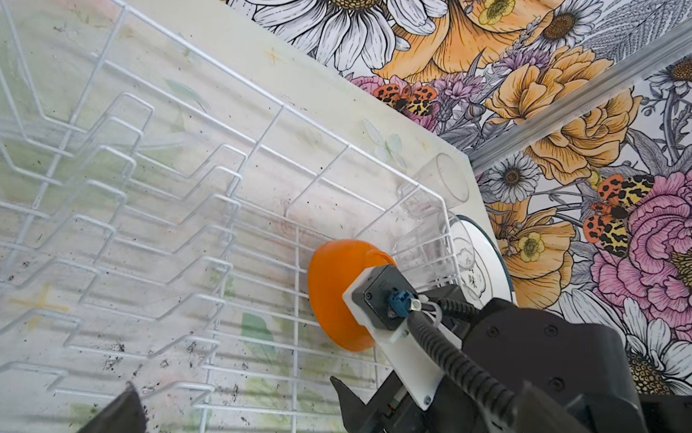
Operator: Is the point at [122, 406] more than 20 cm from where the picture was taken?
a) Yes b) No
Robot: b
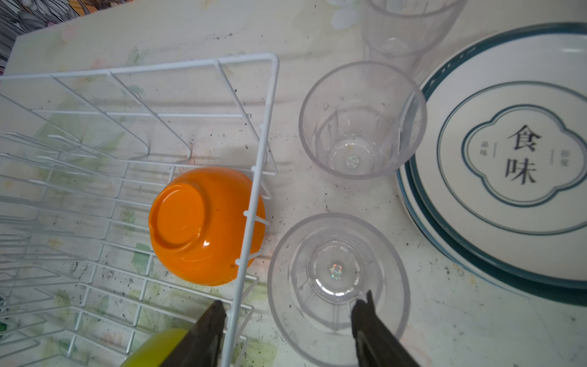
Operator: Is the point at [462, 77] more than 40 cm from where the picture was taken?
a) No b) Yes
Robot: a
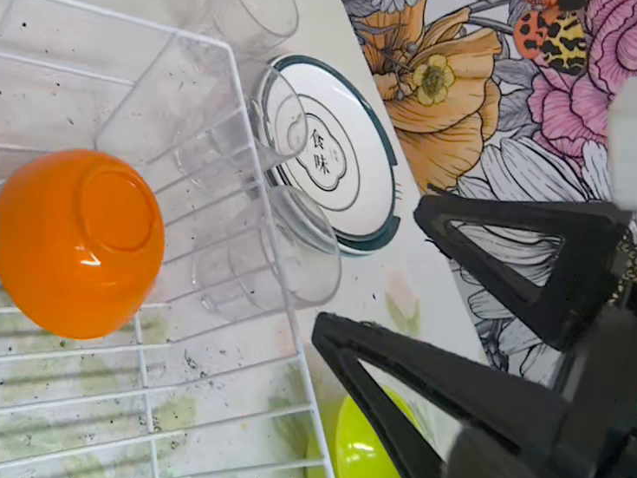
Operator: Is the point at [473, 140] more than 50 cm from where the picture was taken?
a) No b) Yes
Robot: b
